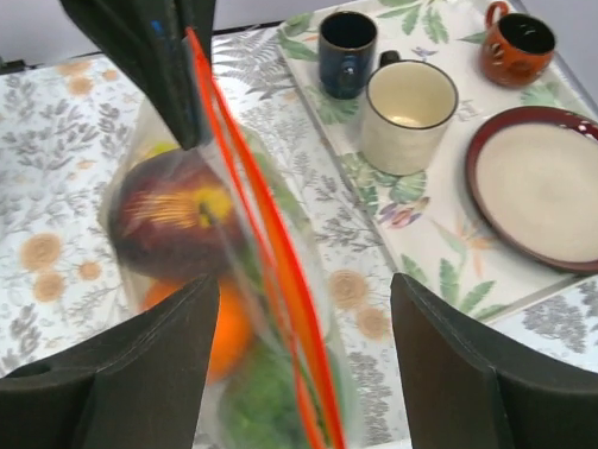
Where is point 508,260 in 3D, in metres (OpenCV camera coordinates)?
(0.209, 0.036, 0.462)

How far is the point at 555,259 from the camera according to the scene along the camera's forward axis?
0.450 metres

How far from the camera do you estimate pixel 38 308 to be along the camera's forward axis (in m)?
0.437

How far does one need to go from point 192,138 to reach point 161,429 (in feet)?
0.401

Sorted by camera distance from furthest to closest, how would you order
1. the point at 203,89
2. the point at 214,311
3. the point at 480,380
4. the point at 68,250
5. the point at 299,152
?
the point at 299,152
the point at 68,250
the point at 203,89
the point at 214,311
the point at 480,380

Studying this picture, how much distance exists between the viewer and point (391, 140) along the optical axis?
45.0 cm

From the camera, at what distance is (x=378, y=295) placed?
449 millimetres

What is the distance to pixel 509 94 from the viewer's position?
22.26 inches

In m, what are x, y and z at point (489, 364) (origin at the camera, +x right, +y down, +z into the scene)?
(0.032, 0.023, 0.077)

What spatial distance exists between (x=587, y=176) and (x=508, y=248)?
133mm

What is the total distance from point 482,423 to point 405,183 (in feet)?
1.464

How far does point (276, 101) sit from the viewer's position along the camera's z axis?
56.2 centimetres

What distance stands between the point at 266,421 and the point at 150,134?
0.525ft

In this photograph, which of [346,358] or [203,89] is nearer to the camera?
[203,89]

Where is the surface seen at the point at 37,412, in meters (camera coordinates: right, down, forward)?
(-0.029, 0.021, 0.052)

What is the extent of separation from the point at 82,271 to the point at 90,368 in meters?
0.421

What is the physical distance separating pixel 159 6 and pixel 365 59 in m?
0.377

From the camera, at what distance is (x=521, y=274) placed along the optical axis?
17.94 inches

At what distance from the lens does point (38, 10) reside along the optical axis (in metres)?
0.586

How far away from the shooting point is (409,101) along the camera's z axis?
1.626ft

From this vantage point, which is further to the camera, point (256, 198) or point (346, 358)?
point (346, 358)

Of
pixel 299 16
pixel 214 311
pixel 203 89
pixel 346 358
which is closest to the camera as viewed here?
pixel 214 311

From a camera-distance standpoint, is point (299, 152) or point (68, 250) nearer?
point (68, 250)
